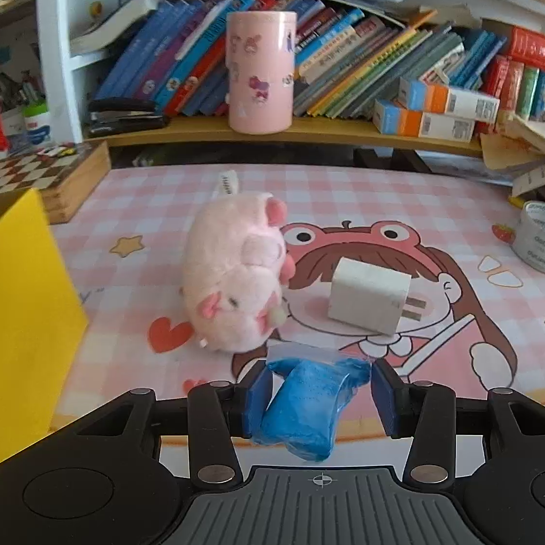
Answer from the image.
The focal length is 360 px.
Is there more horizontal room between the yellow box at (37, 325) and the left edge of the photo than between it and the right edge?
Answer:
no
To centre the yellow box at (37, 325) in the shot, which way should the camera pan, left or right?
Answer:
left
